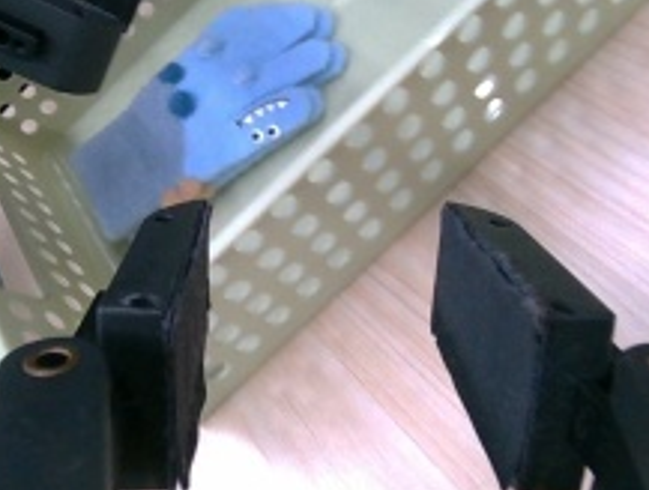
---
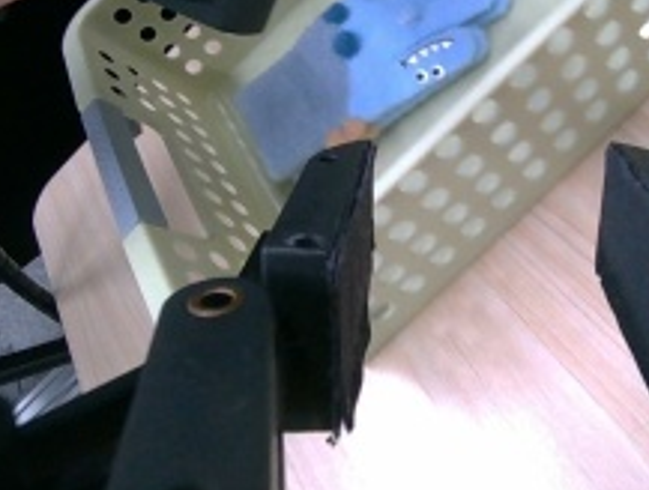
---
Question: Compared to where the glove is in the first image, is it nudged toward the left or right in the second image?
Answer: Right.

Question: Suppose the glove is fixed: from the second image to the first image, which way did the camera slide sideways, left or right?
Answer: Right.

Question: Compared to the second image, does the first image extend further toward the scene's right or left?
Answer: Right.

